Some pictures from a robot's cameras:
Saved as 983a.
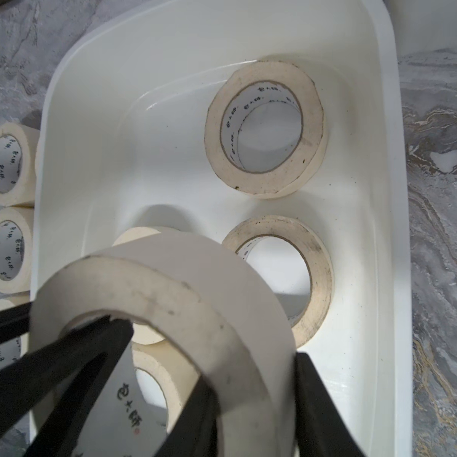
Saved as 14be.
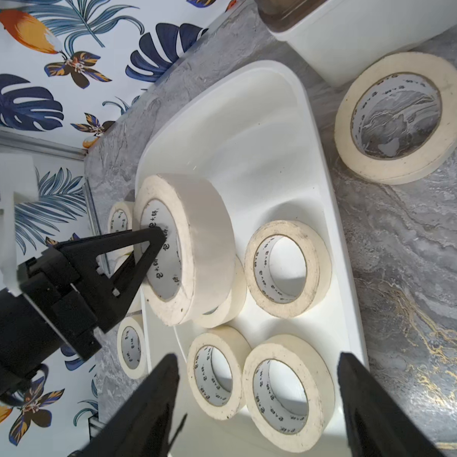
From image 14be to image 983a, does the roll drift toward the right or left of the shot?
left
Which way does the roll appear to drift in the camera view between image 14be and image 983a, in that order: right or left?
left
